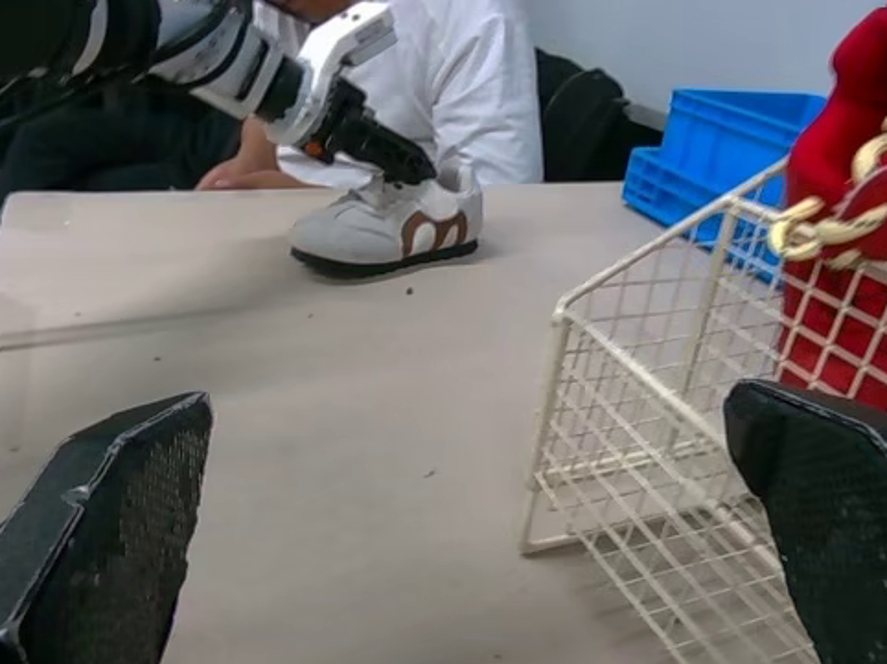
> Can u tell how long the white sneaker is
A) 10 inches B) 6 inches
B
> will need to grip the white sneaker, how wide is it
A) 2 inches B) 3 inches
B
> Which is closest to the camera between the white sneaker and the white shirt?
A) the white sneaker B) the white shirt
A
